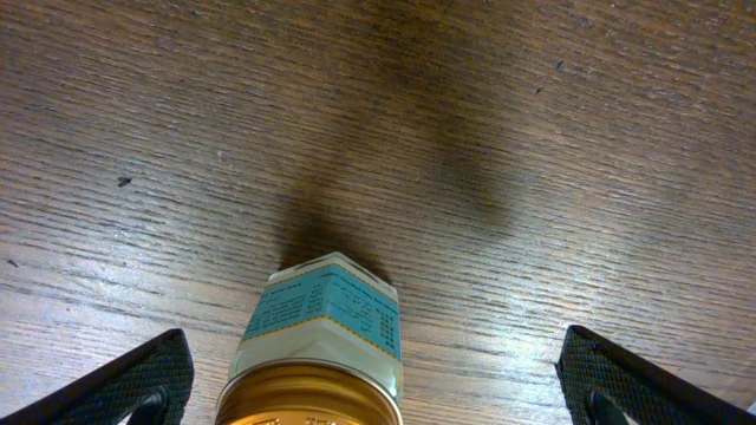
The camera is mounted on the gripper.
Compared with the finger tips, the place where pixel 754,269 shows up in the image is higher.
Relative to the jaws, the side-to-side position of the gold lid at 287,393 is 1.6 cm left.
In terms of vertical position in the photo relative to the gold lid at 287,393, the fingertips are further up.
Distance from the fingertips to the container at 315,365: 2.4 cm.
